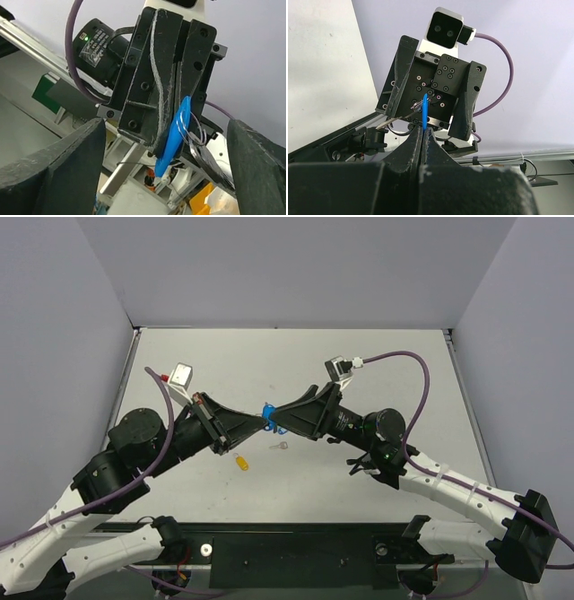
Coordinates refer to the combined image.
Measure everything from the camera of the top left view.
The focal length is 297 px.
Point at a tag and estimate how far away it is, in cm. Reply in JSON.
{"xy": [175, 133], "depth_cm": 13.6}
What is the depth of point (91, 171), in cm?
12.1
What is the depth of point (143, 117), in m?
0.214
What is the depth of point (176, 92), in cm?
18.1
